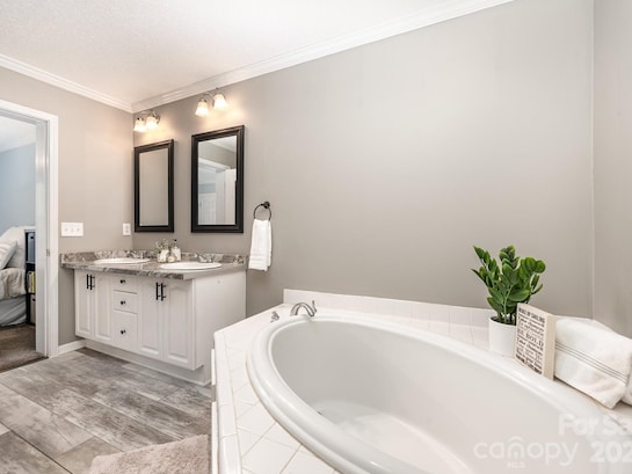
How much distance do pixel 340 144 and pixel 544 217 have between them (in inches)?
47.6

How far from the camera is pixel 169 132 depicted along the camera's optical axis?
8.66 feet

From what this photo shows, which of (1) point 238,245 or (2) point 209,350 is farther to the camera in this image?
(1) point 238,245

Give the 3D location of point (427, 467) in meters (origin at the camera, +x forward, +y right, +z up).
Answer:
(1.12, 0.43, -0.89)

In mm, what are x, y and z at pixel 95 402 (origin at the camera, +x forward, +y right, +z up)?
(1692, -1339, -1006)

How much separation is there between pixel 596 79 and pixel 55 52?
330 centimetres

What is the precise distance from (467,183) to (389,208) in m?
0.45

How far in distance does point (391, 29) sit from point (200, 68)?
1.47 meters

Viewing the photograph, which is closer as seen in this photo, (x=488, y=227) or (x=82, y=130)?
(x=488, y=227)

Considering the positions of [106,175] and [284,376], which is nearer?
[284,376]

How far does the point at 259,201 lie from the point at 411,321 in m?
1.37

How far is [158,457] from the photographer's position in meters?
1.27

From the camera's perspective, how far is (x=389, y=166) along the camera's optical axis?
70.7 inches

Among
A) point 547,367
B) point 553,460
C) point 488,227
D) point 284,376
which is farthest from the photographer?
point 488,227

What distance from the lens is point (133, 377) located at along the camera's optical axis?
201 centimetres

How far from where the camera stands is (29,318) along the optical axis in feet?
10.5

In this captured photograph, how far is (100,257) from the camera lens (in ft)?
8.64

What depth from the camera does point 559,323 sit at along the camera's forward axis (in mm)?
1083

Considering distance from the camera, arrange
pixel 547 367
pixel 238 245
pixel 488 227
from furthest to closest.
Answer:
pixel 238 245
pixel 488 227
pixel 547 367

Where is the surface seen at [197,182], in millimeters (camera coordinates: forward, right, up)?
(2465, -1042, 479)

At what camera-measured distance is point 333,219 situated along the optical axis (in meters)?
1.96

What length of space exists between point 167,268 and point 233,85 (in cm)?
156

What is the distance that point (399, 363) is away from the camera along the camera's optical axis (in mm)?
1399
